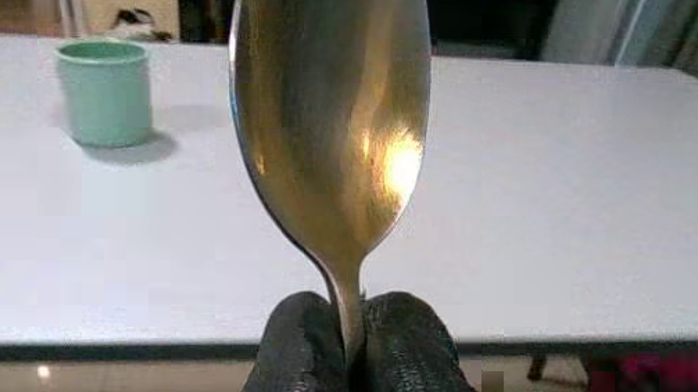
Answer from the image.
Q: If only the left half of the picture were kept, would the green mug be cropped out?
A: No
Q: Of left or right, which half of the picture lacks the green mug?
A: Right
